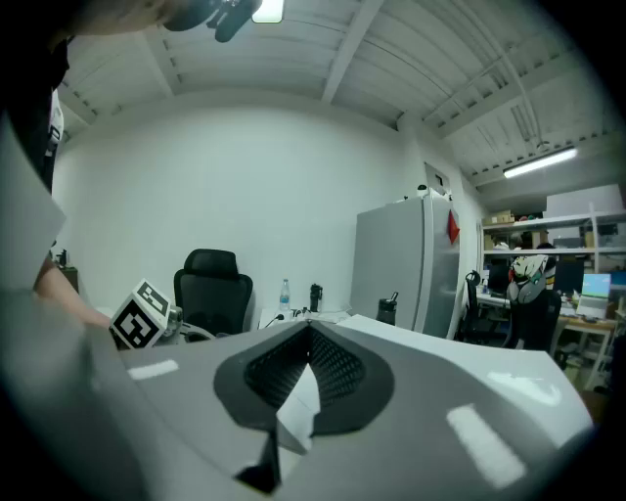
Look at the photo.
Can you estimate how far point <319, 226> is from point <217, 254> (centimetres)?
About 73.3 cm.

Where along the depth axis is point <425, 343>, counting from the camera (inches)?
8.4 in or so.

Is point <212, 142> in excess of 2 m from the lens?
nope

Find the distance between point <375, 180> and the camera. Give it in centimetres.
Point <375, 180> sits about 123.2 cm away.

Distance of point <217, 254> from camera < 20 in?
nope

